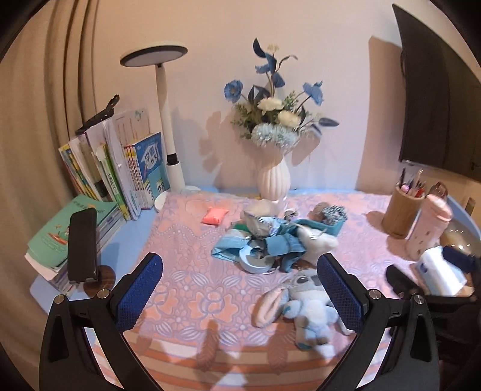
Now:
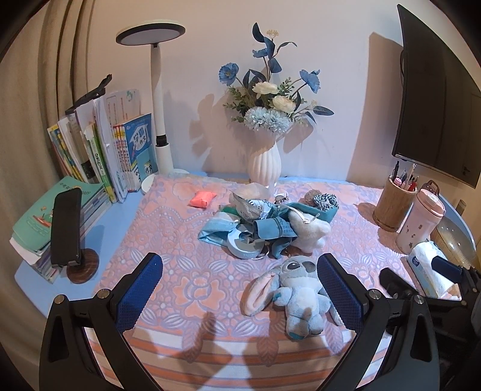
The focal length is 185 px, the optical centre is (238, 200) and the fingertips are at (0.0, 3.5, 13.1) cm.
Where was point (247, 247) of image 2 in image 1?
[258, 262]
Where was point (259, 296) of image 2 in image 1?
[269, 309]
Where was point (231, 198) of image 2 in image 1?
[242, 215]
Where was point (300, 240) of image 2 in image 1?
[309, 254]
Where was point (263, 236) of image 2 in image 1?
[273, 253]
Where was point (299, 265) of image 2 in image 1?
[308, 279]
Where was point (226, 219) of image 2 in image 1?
[237, 236]
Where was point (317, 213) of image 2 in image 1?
[324, 228]
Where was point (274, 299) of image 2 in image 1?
[284, 312]
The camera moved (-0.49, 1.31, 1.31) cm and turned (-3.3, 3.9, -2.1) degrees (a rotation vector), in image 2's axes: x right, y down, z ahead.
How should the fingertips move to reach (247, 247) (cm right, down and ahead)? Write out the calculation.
In image 1: (258, 262)
Lens distortion: small
With the camera's turn undone = (258, 262) rotated by (3.3, -3.9, 2.1) degrees = (243, 251)
Parallax in x = 243 - 247 = -4 px, too small to triangulate
Estimated depth ≈ 30.1 cm
Right of the camera ≈ 1.5 cm
Down from the camera ≈ 7.8 cm
Offset = (right, down, depth) - fingertips = (1.5, 7.8, 30.1) - (0.0, 3.5, 13.1) = (1.5, 4.3, 17.0) cm
Between the fingers? no
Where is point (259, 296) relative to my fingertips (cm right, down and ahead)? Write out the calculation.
In image 1: (269, 309)
Lens distortion: too large to triangulate
Estimated depth ≈ 22.7 cm
Right of the camera ≈ 2.8 cm
Down from the camera ≈ 13.0 cm
Offset = (right, down, depth) - fingertips = (2.8, 13.0, 22.7) - (0.0, 3.5, 13.1) = (2.8, 9.5, 9.6) cm
Between the fingers? no
